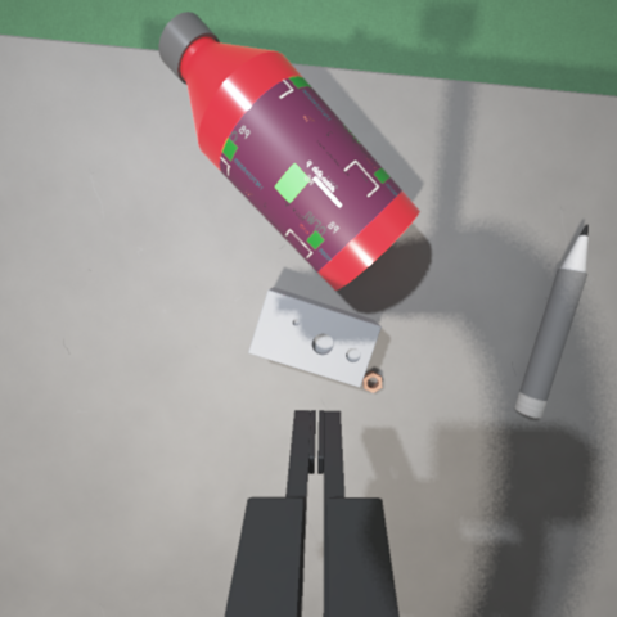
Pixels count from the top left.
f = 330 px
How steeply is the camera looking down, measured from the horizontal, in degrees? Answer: 83
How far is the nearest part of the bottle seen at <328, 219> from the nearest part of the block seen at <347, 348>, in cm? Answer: 1.3
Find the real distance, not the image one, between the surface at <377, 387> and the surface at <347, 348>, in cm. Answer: 4.7
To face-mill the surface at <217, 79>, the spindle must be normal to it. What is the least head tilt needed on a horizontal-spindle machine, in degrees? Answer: 56
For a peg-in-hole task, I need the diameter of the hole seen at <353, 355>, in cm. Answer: 1.0
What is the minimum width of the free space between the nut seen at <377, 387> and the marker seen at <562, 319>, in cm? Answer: 10.1
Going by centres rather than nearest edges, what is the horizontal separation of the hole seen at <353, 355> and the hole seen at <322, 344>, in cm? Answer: 2.1
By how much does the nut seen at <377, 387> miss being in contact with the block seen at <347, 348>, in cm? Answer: 0.6
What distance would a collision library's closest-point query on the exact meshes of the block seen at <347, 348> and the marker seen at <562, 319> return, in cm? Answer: 11.7
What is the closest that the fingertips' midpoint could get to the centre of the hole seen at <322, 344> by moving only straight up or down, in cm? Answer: 1.4
